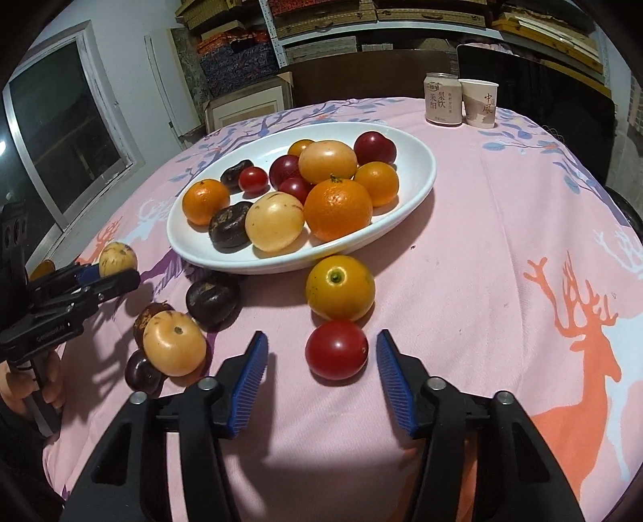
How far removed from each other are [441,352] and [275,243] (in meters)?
0.12

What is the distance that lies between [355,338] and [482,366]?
6.6 centimetres

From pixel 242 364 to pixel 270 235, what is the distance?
0.09 metres

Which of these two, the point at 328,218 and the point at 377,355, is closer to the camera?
the point at 377,355

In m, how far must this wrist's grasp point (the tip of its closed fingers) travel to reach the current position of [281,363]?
0.03

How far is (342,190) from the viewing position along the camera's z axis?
14.6cm

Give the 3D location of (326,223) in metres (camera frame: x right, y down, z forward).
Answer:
(0.002, -0.031, 0.150)

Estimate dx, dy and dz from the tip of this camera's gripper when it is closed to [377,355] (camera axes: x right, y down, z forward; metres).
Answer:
(0.026, 0.003, -0.015)

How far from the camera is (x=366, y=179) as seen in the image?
16.7 cm

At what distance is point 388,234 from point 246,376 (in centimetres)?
13.4

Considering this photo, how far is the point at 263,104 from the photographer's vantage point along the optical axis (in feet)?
3.71

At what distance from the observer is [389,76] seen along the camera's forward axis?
0.89m

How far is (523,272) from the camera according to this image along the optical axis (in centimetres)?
11.8

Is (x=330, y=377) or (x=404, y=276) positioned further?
(x=404, y=276)

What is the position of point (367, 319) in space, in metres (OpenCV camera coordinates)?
(0.025, 0.026, 0.135)

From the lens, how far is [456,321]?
0.389 ft

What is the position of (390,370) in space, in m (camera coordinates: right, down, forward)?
(0.027, 0.039, 0.093)

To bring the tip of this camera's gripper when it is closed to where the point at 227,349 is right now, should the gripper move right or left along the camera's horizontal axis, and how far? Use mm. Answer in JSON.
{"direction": "left", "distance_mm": 61}

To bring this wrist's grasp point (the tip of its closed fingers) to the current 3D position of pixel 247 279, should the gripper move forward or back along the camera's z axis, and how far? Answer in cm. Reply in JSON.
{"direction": "forward", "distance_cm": 4.7}

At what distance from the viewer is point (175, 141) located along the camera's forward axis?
3.908 ft

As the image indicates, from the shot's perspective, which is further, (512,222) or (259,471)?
(512,222)

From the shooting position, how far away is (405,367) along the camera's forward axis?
0.279ft

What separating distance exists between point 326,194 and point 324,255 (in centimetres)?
4.3

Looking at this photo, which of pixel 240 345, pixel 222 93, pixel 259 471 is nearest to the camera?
pixel 259 471

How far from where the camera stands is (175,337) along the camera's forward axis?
119mm

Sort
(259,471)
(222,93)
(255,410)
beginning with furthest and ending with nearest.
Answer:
(222,93) > (255,410) > (259,471)

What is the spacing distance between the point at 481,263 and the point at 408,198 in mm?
76
